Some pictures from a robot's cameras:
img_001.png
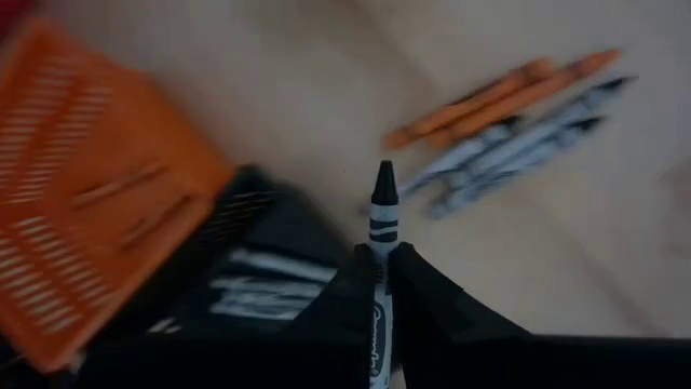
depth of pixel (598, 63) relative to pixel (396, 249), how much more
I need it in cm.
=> Close to 5.9 cm.
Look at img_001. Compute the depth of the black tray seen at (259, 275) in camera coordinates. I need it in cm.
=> Roughly 20.9 cm.
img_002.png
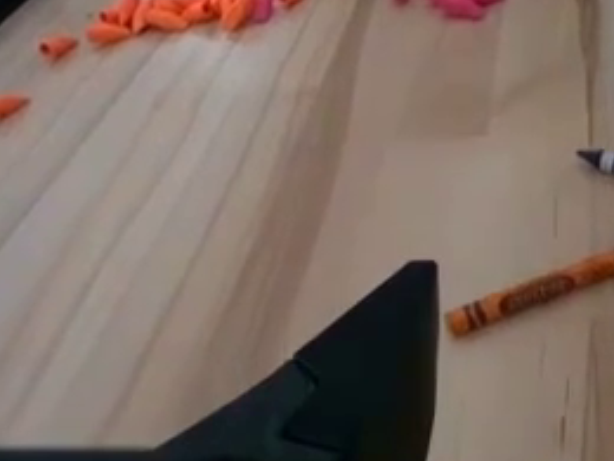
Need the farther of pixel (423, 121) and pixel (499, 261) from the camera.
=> It's pixel (423, 121).
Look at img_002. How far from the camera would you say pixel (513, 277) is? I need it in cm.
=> Maybe 28.1 cm.
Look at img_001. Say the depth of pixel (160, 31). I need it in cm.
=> Roughly 19.7 cm.
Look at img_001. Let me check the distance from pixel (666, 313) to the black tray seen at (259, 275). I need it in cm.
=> The distance is about 21.7 cm.
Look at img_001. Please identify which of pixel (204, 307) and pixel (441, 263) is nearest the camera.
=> Pixel (441, 263) is closer.
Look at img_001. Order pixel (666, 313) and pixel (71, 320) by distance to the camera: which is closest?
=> I'd say pixel (666, 313).
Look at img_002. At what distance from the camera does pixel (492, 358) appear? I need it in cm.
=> Pixel (492, 358) sits about 25.8 cm away.
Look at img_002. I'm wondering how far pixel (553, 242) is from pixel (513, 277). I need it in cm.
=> Estimated: 2.3 cm.
